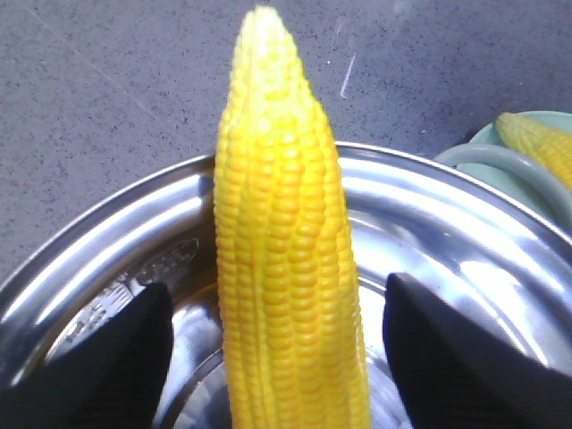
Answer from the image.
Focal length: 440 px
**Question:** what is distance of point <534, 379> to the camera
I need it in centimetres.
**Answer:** 6.9 centimetres

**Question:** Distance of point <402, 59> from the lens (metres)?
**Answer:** 0.394 metres

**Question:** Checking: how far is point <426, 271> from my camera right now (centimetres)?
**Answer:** 17.5 centimetres

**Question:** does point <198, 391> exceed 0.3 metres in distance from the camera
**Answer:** No

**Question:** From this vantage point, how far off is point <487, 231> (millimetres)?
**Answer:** 162 millimetres

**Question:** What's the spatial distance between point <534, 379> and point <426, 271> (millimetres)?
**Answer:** 108 millimetres

